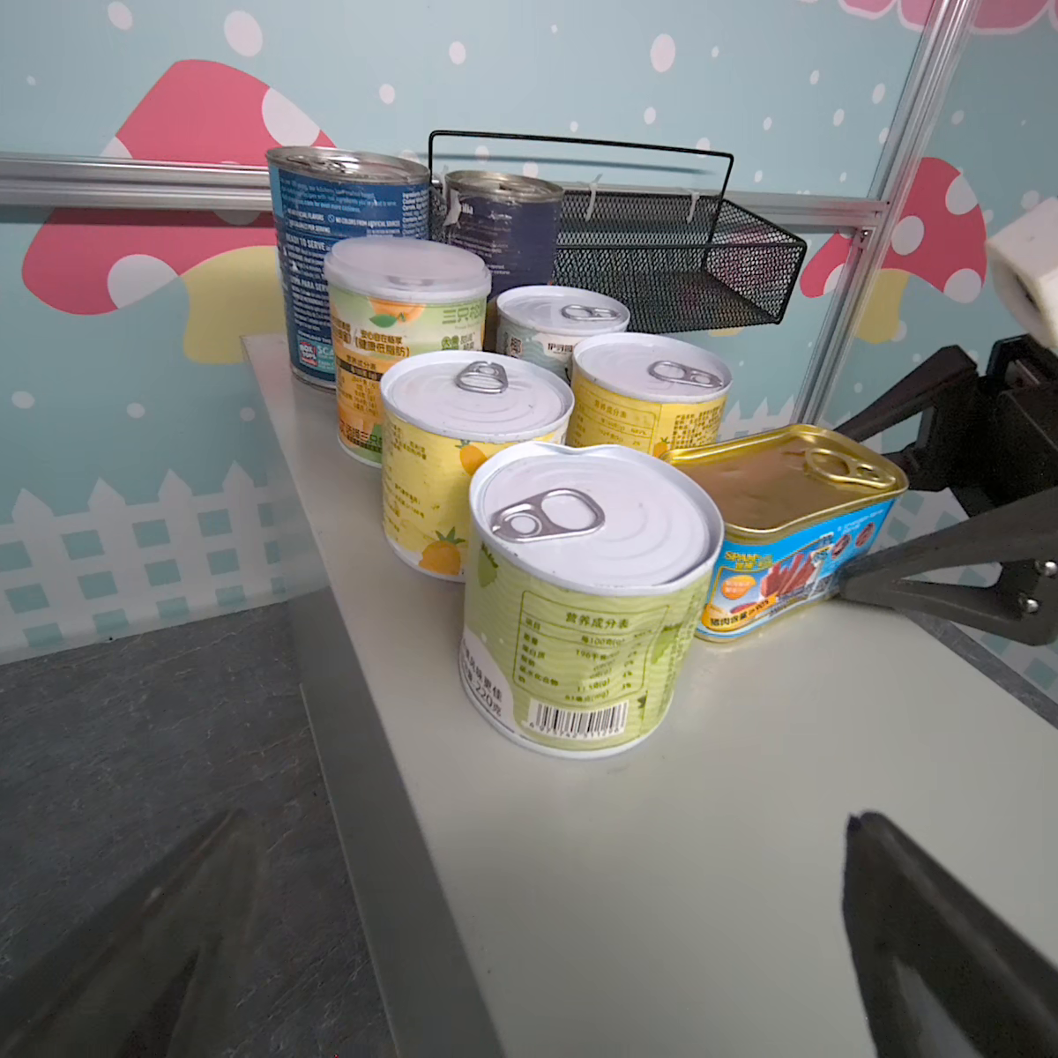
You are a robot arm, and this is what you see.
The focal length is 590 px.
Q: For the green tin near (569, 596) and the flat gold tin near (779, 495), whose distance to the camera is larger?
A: flat gold tin
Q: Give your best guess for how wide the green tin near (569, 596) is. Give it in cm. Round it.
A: 7
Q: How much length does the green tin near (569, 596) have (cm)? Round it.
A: 9
